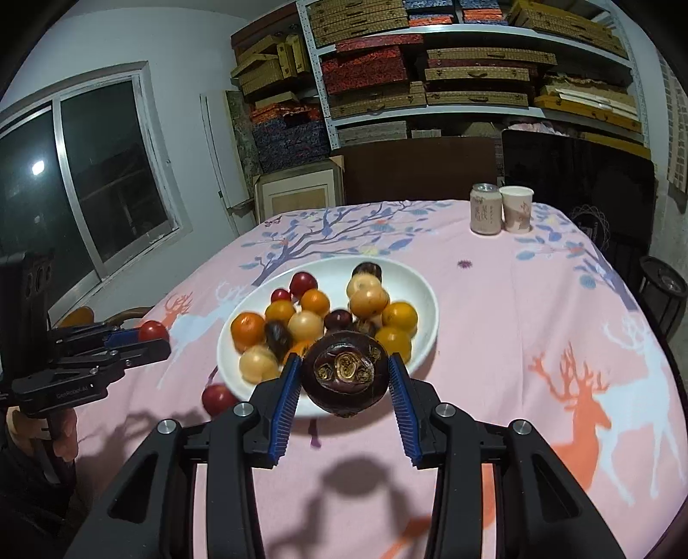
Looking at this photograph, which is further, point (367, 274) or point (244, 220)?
point (244, 220)

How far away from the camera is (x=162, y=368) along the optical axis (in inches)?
12.00

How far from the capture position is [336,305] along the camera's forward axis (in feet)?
1.15

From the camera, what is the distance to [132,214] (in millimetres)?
1048

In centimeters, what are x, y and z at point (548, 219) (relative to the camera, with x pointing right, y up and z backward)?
(45.2, 16.5, -44.9)

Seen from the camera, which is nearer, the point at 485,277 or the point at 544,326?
the point at 544,326

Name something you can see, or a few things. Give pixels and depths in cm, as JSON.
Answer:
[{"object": "dark purple mangosteen", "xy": [344, 376], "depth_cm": 10.9}]

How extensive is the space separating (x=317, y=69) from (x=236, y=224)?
1110 millimetres

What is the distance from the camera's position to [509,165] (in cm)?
95.2

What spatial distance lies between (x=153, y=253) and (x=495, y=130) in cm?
190.6

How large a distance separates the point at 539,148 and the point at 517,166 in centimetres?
16.1

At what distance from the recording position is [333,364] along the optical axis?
0.368ft

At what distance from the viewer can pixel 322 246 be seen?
21.14 inches

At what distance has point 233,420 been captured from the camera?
69mm

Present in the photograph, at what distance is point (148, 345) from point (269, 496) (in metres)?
0.15

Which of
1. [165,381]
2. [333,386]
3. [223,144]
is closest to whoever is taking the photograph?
[333,386]

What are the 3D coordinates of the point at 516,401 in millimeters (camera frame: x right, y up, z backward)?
(146, -93, -180)

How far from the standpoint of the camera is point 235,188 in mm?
1546
